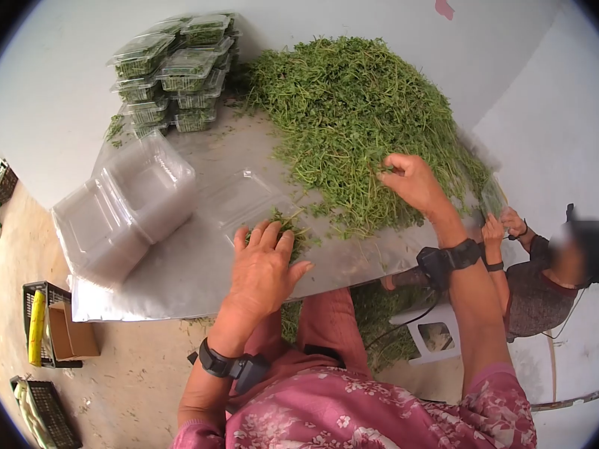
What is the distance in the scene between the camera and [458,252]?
0.265m

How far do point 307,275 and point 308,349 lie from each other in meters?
0.223

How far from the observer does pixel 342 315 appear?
50.7 cm

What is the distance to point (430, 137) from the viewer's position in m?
0.651

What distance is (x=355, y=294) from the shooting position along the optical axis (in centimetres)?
114.2

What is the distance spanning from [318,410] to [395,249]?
13.97 inches

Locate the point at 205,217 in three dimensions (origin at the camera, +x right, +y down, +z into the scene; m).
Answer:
(-0.173, -0.014, 0.402)

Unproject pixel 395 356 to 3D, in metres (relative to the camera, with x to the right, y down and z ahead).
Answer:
(0.542, 0.750, 1.068)

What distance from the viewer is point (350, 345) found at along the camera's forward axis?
1.519ft

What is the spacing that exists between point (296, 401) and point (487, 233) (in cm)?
70.9

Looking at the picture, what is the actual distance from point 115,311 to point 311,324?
0.441m

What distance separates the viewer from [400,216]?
1.627ft

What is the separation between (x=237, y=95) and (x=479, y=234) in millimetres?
872

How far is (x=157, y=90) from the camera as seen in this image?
355 millimetres

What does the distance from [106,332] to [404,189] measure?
150.6 cm

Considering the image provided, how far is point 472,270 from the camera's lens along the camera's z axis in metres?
0.260

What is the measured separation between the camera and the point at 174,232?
37.9cm

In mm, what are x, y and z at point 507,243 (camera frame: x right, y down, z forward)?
(1590, 133, 1219)
